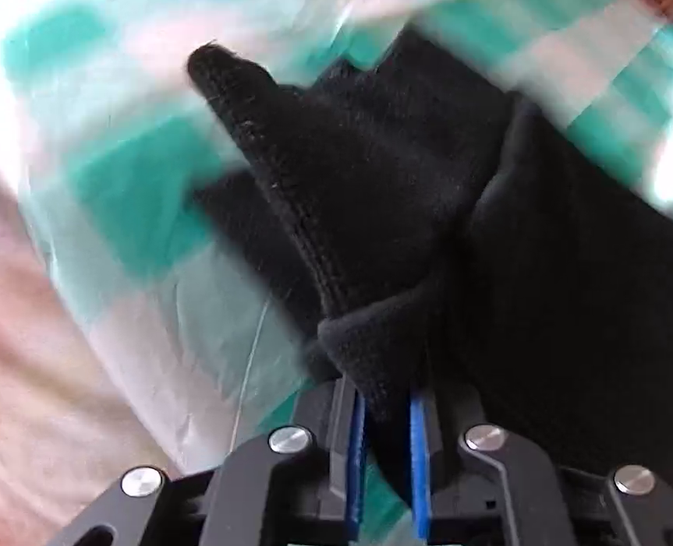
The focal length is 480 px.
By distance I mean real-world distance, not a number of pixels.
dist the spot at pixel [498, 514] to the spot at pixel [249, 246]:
12.1cm
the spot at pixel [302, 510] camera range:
7.2cm
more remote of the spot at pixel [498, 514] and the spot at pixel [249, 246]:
the spot at pixel [249, 246]
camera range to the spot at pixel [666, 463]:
15.4cm
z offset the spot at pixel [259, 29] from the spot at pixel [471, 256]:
6.4cm
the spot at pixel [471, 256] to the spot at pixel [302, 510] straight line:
10.1cm
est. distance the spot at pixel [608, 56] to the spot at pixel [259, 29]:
28.9cm
